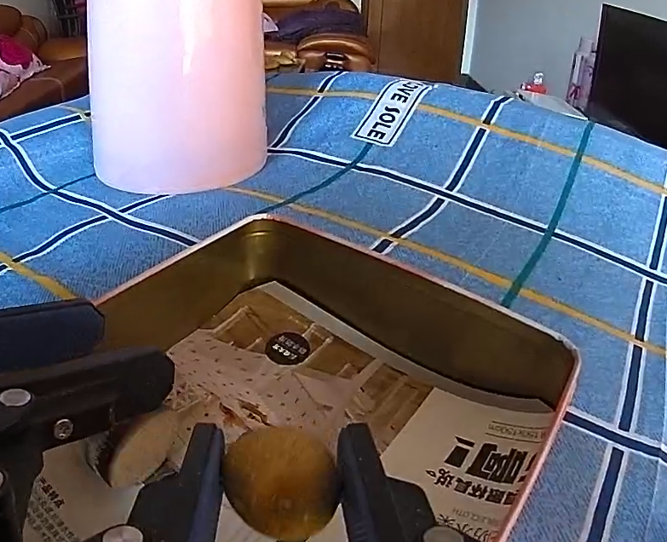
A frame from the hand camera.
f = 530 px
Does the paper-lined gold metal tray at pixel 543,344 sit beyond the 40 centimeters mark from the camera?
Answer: No.
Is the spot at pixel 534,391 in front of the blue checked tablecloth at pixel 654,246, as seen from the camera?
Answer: Yes.
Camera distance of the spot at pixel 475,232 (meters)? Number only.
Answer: 0.332
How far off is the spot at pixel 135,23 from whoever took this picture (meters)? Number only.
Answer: 0.292
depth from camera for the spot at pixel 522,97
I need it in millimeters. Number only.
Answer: 2100
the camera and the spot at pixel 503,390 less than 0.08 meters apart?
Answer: No.
